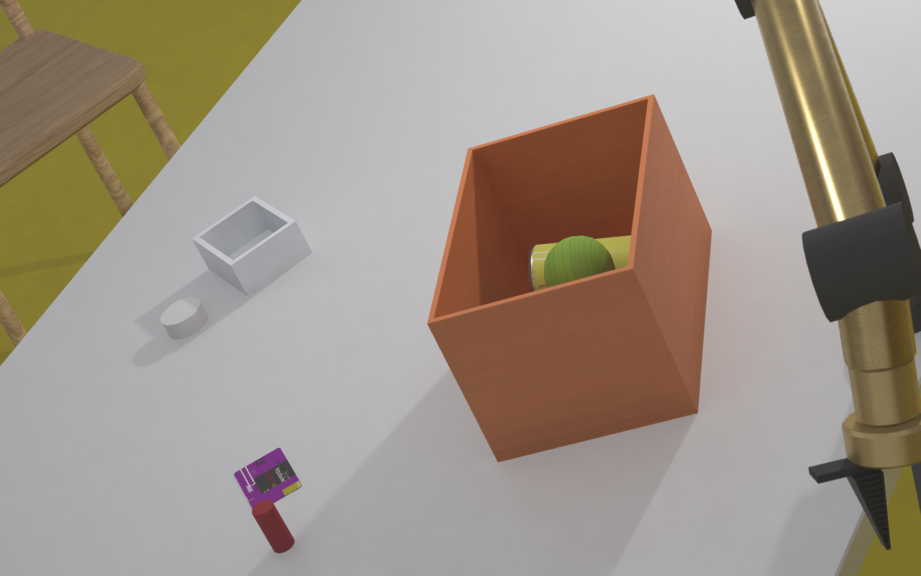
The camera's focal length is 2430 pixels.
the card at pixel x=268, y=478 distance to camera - 8 ft
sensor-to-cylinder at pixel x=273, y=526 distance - 8 ft
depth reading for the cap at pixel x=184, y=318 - 9 ft
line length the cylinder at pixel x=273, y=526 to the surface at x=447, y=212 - 2 ft
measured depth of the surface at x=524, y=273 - 8 ft
